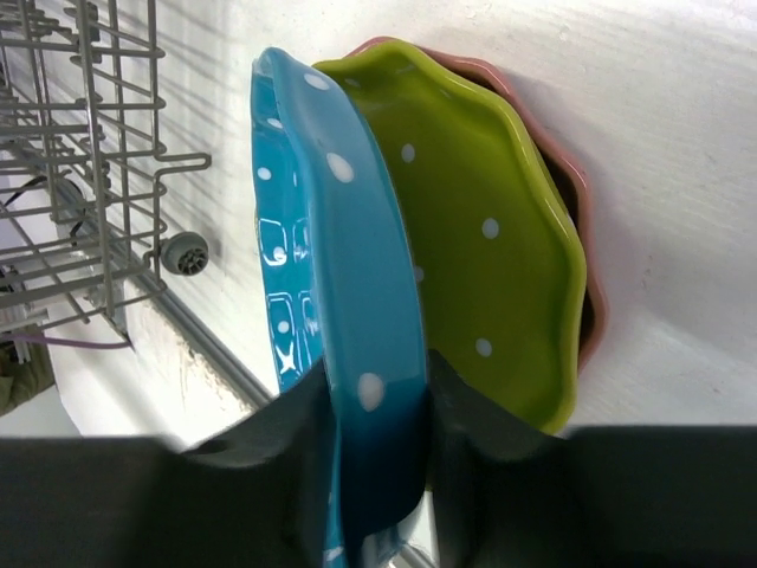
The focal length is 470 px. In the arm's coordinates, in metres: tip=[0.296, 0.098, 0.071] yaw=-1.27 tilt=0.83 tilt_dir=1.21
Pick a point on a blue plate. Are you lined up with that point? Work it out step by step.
Blue plate: at (335, 253)
Spot straight below the gripper: (463, 309)
Offset right in the picture ≈ 0.010 m (measured parallel to the ground, though from here the point appears left of the landing spot)
Offset up in the picture ≈ 0.044 m
Picture right, in the arm's axes = (cos(yaw), sin(yaw)) = (cos(-1.27), sin(-1.27)) = (0.296, -0.955)
Picture up, in the arm's axes = (-sin(yaw), cos(yaw)) = (0.955, 0.296)
Move = offset right * picture right + offset up * picture up = 0.010 * (0.296, -0.955) + 0.044 * (0.955, 0.296) = (0.045, 0.003) m
Target = tip + move = (0.296, 0.098) + (0.045, 0.003) = (0.341, 0.101) m
Length of the move = sqrt(0.045^2 + 0.003^2) = 0.045 m
Lined up (within 0.02 m)? 0.045 >= 0.02, so no
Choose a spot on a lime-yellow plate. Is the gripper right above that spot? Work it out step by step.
Lime-yellow plate: at (498, 253)
Spot straight below the gripper: (463, 309)
Offset right in the picture ≈ 0.013 m
Offset up in the picture ≈ 0.026 m
Picture right, in the arm's axes = (cos(yaw), sin(yaw)) = (cos(-1.27), sin(-1.27)) = (0.296, -0.955)
Picture up, in the arm's axes = (-sin(yaw), cos(yaw)) = (0.955, 0.296)
Move = offset right * picture right + offset up * picture up = 0.013 * (0.296, -0.955) + 0.026 * (0.955, 0.296) = (0.029, -0.005) m
Target = tip + move = (0.296, 0.098) + (0.029, -0.005) = (0.325, 0.093) m
Length of the move = sqrt(0.029^2 + (-0.005)^2) = 0.029 m
Lined up (within 0.02 m)? 0.029 >= 0.02, so no
